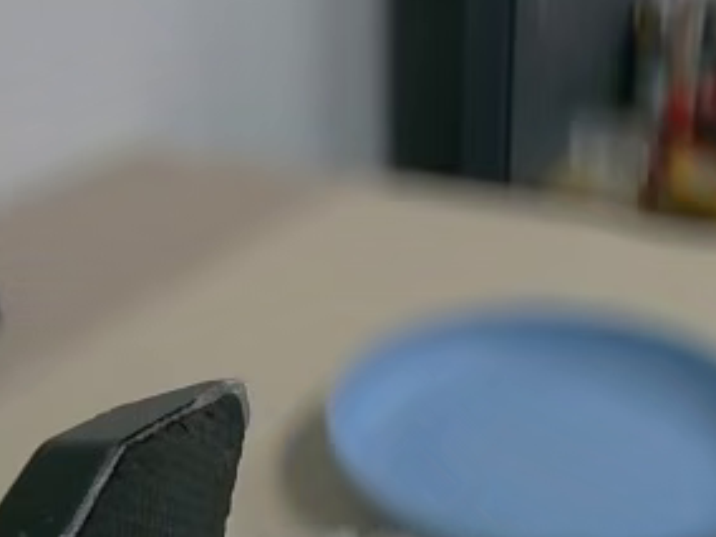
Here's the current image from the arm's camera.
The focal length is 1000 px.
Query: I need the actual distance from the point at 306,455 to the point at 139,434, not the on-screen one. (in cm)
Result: 34.4 cm.
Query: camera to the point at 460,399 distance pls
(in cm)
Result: 44.6 cm.
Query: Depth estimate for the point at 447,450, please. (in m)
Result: 0.408 m.
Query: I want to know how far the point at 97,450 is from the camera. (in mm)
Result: 78 mm.
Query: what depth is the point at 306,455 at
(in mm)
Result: 419 mm.
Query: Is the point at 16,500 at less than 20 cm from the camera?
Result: Yes.
